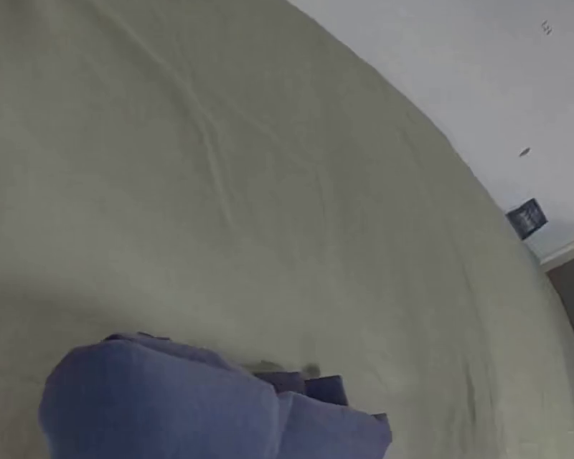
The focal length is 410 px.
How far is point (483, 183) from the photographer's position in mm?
1358

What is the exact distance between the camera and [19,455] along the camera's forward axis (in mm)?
108

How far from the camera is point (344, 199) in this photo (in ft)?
1.263

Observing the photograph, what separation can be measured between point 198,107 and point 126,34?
8.8 centimetres

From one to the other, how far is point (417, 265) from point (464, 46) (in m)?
0.851

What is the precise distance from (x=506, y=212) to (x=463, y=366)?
1.234 metres

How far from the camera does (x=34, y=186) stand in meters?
0.171

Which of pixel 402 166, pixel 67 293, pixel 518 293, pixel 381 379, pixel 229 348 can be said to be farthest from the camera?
pixel 518 293

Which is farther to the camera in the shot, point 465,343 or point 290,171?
point 465,343

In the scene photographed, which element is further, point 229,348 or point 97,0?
point 97,0

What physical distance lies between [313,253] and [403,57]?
0.932 metres

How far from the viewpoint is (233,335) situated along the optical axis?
8.28 inches

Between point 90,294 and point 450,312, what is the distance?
41.0 cm

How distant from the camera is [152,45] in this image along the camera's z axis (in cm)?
30.9

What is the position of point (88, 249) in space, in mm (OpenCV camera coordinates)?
(-92, 6, 175)

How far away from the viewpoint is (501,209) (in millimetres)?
1364

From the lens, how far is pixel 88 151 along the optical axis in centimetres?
20.6

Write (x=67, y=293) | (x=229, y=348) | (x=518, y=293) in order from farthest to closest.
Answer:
1. (x=518, y=293)
2. (x=229, y=348)
3. (x=67, y=293)

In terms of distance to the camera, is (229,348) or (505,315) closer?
(229,348)

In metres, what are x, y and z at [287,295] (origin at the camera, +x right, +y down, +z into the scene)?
(0.001, 0.041, 0.257)

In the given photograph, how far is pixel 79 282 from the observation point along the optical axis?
163 millimetres

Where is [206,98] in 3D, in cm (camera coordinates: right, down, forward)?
(-5.7, -10.5, 31.4)

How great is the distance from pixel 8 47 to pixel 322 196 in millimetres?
264
